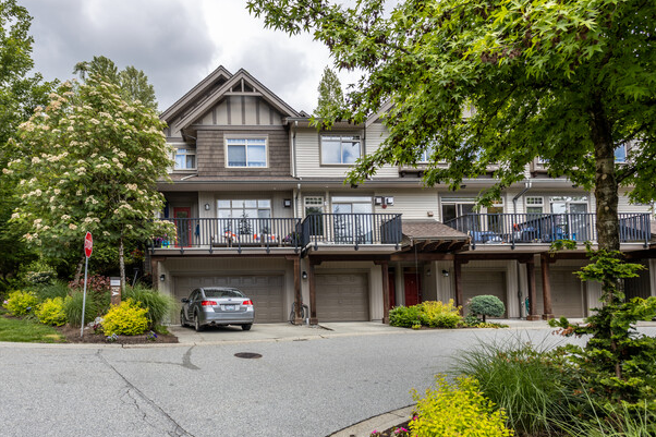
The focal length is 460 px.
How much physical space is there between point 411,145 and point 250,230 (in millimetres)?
12075

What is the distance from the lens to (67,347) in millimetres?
10272

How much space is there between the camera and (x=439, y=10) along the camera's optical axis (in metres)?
5.20

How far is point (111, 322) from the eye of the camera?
11335mm

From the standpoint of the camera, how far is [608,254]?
4407 mm

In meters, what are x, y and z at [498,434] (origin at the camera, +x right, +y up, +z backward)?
(1.22, -1.55, -3.28)

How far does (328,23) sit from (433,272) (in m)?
15.6

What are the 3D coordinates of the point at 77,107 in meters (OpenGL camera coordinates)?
(-6.97, 3.10, -12.84)

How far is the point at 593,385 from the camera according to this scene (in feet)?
14.0

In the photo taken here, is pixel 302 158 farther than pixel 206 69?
No

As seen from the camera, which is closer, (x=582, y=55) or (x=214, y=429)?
(x=582, y=55)

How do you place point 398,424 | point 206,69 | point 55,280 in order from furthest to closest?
point 206,69
point 55,280
point 398,424

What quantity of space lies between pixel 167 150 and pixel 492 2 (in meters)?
11.9

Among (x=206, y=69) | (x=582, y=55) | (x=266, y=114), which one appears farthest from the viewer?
(x=206, y=69)

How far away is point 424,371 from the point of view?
318 inches

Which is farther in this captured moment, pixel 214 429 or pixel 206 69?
pixel 206 69

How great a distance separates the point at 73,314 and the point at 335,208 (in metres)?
10.6

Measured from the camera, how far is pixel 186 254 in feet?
55.1

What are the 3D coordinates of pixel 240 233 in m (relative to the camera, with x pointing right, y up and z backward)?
(-3.34, -0.58, -17.50)

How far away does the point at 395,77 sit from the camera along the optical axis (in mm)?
5697

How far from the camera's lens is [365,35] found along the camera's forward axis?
6.23 m

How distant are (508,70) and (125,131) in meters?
11.5

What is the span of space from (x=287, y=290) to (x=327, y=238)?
327 cm
